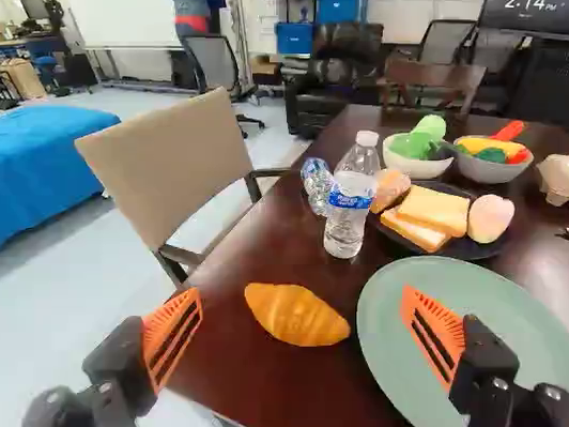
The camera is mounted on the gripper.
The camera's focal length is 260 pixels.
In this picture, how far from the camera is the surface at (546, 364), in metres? 0.253 m from the camera.
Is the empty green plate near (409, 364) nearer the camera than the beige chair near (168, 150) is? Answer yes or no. Yes
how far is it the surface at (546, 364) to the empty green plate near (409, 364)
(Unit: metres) My estimate is 0.158 m.
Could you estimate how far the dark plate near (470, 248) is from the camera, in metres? 0.410 m, roughly.
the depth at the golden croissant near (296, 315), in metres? Looks like 0.288 m.
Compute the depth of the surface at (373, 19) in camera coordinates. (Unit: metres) 3.423 m, roughly.
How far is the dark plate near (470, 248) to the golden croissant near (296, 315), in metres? About 0.328 m, straight-line.
